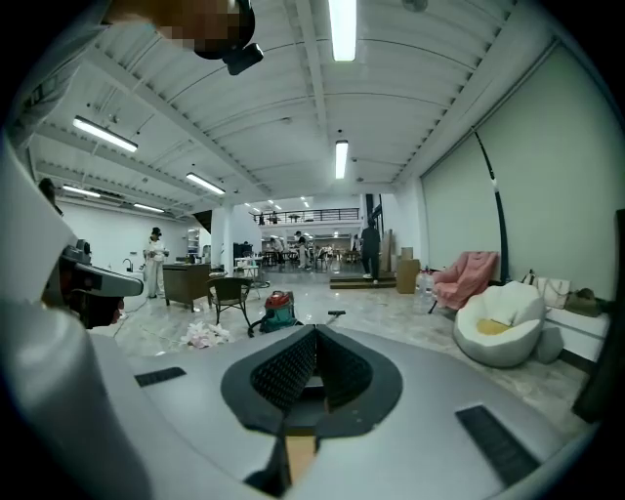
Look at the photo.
| farther from viewpoint point <384, 319> vs point <228, 246> | Point <228, 246> |
| farther from viewpoint point <389, 328> vs point <368, 120> | Point <368, 120> |
| straight-line distance point <384, 319> to point <257, 187> | 4.13 metres |
| deeper of point <257, 187> and point <189, 163> | Point <257, 187> |
| range to point <339, 324> | 1.73 metres |
| straight-line distance point <389, 328> to point <228, 246> | 4.88 metres |
